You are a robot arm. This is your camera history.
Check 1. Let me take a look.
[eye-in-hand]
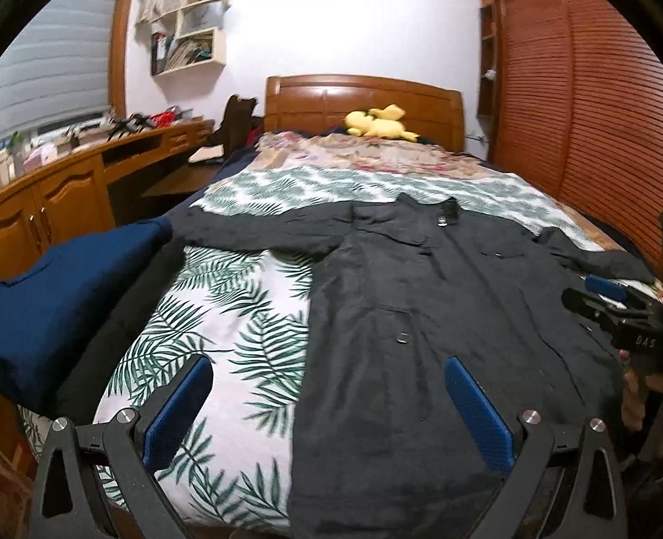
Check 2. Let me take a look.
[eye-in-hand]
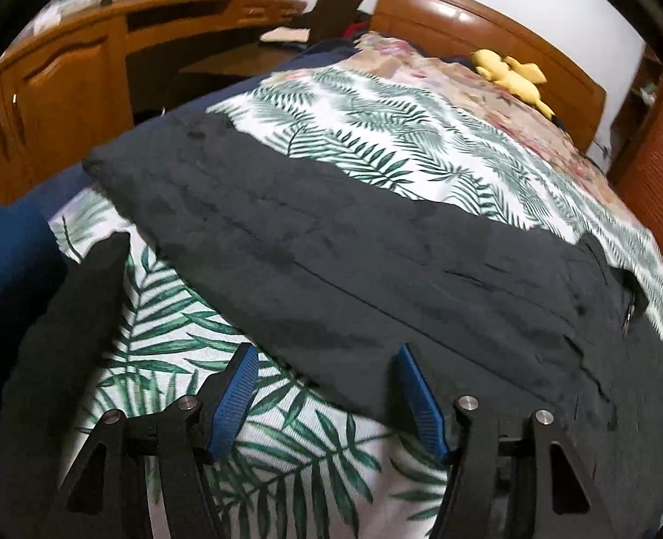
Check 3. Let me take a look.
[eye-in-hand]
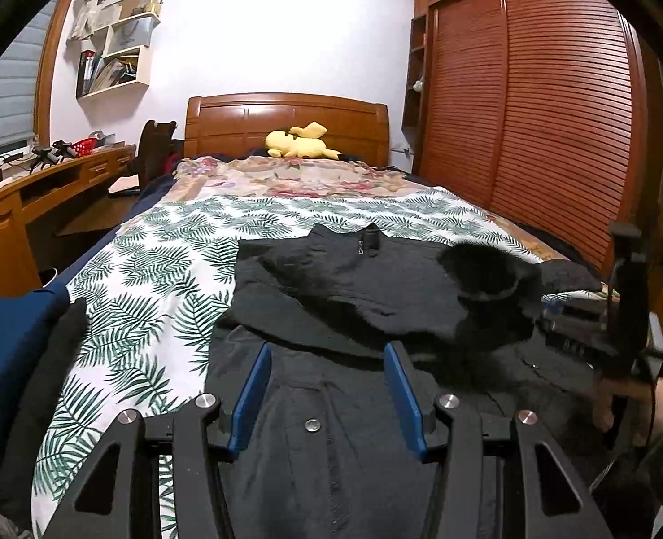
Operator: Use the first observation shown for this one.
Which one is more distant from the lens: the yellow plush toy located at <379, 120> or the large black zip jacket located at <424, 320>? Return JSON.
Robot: {"estimate": "yellow plush toy"}
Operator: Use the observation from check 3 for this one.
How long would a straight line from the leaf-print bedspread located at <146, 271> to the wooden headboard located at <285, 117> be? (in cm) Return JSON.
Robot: {"estimate_cm": 151.9}
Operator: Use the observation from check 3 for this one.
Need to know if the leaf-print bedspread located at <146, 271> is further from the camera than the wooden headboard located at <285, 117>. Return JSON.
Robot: {"estimate": false}
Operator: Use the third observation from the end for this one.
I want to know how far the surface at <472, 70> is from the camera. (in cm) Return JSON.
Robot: {"estimate_cm": 147.1}
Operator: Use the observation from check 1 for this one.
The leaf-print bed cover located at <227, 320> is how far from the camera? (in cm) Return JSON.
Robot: {"estimate_cm": 26.8}
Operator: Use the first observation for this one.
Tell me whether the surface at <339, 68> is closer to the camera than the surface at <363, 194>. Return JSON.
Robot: {"estimate": false}
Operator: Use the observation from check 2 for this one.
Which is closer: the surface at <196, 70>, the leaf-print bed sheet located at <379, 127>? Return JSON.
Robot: {"estimate": "leaf-print bed sheet located at <379, 127>"}
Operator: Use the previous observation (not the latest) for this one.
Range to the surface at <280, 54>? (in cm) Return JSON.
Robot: {"estimate_cm": 77.6}
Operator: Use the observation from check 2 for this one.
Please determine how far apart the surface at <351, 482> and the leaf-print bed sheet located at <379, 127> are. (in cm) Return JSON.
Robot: {"estimate_cm": 32.0}
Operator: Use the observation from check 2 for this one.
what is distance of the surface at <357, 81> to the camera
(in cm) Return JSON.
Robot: {"estimate_cm": 44.1}
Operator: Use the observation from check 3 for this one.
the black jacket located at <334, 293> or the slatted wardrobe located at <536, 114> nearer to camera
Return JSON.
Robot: {"estimate": "black jacket"}
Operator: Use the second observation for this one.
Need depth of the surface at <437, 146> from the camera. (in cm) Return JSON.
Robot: {"estimate_cm": 28.0}
